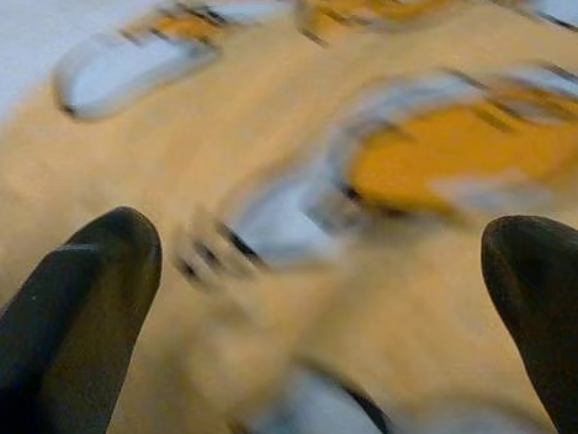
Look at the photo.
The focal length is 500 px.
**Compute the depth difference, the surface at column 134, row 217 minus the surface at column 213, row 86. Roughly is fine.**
About -9 in

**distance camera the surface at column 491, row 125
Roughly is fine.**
About 10 in

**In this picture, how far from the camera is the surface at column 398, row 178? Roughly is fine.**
About 9 in

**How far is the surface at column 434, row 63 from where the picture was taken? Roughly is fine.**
About 12 in

